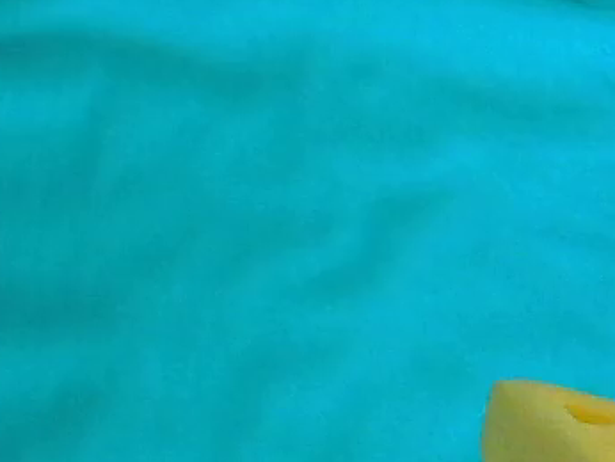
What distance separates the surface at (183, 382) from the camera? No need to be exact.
The estimated depth of the surface at (183, 382) from the camera is 7 inches.

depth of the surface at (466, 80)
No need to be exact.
The distance between the lens and the surface at (466, 80) is 8 inches.

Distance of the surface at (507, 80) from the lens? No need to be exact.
The distance between the lens and the surface at (507, 80) is 9 inches.

